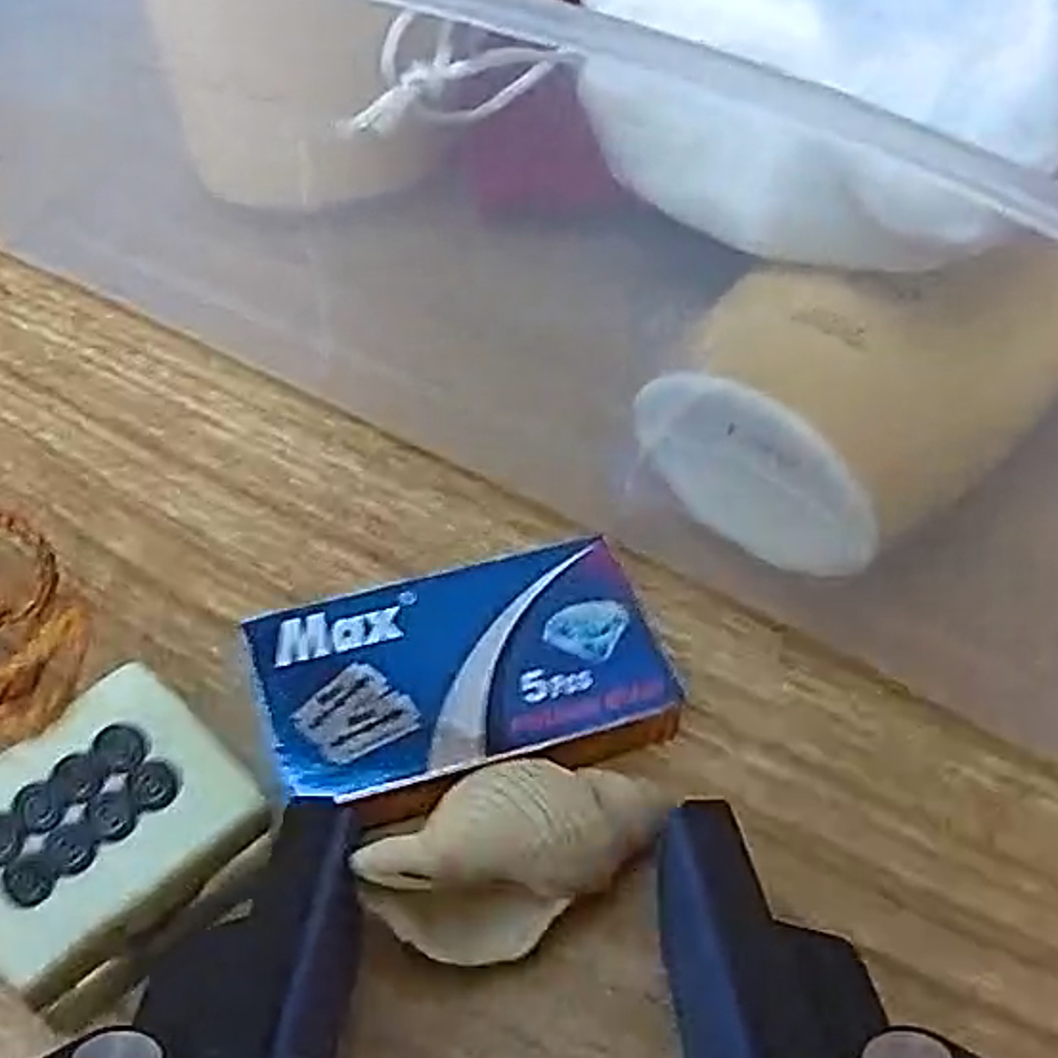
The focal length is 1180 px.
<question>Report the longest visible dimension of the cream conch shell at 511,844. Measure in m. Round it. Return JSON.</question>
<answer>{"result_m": 0.03}</answer>
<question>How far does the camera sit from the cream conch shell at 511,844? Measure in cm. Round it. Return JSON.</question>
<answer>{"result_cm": 12}</answer>
